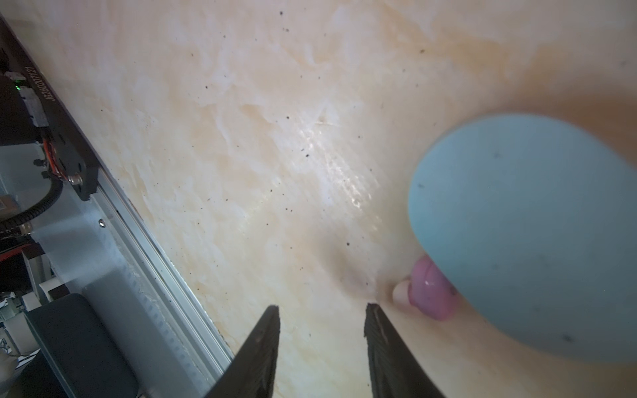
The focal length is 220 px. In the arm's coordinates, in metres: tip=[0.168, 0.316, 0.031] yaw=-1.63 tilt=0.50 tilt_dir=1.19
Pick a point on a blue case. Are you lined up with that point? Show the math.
Blue case: pixel (534, 224)
Going straight down, the gripper lands at: (340, 288)
Gap right in the image ≈ 0.054 m
Gap up in the image ≈ 0.056 m
Image right, in the arm's axes = (cos(yaw), sin(yaw)) = (cos(-1.63), sin(-1.63)) = (-0.059, -0.998)
Image up, in the arm's axes = (-sin(yaw), cos(yaw)) = (0.998, -0.059)
Move = gap right × image right + gap up × image up = 0.054 × (-0.059, -0.998) + 0.056 × (0.998, -0.059) = (0.053, -0.057) m
Target = tip + move = (0.168, 0.316) + (0.053, -0.057) = (0.221, 0.259) m
Distance to move = √(0.053² + (-0.057)²) = 0.078 m
Lined up (within 0.02 m)? 0.078 ≥ 0.02, so no
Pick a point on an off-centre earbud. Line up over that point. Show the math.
Off-centre earbud: pixel (431, 292)
Going straight down, the gripper lands at: (340, 288)
Gap right in the image ≈ 0.039 m
Gap up in the image ≈ 0.020 m
Image right, in the arm's axes = (cos(yaw), sin(yaw)) = (cos(-1.63), sin(-1.63)) = (-0.059, -0.998)
Image up, in the arm's axes = (-sin(yaw), cos(yaw)) = (0.998, -0.059)
Move = gap right × image right + gap up × image up = 0.039 × (-0.059, -0.998) + 0.020 × (0.998, -0.059) = (0.018, -0.040) m
Target = tip + move = (0.168, 0.316) + (0.018, -0.040) = (0.186, 0.276) m
Distance to move = √(0.018² + (-0.040)²) = 0.044 m
Lined up before moving (within 0.02 m)? 0.044 ≥ 0.02, so no
